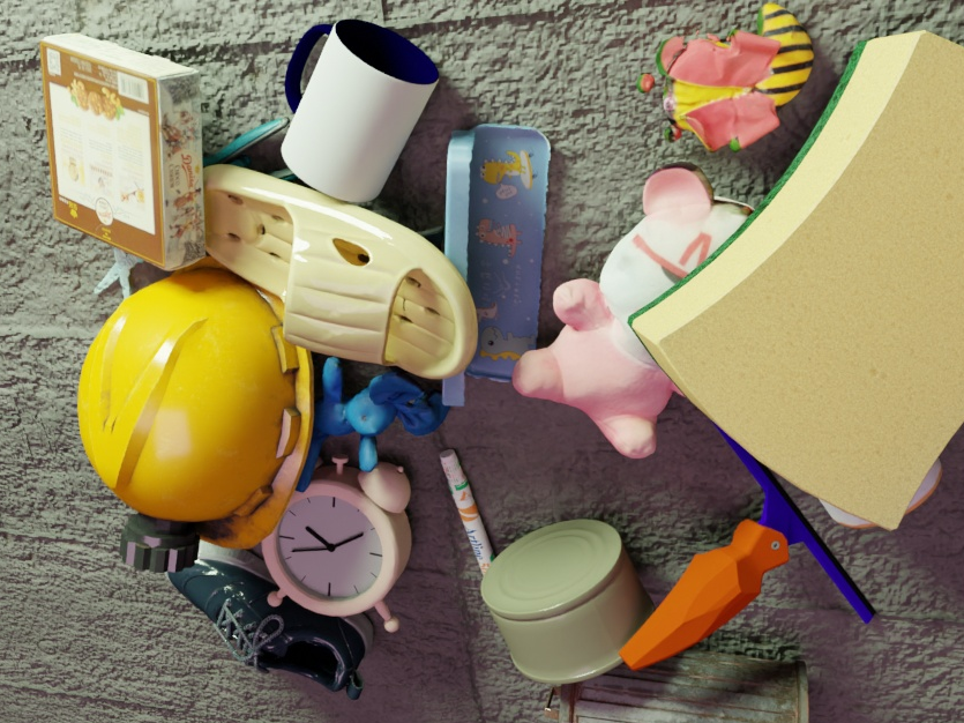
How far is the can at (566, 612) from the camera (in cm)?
88.5
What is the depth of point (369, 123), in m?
0.708
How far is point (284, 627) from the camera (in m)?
1.006
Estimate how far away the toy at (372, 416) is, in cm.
87.9
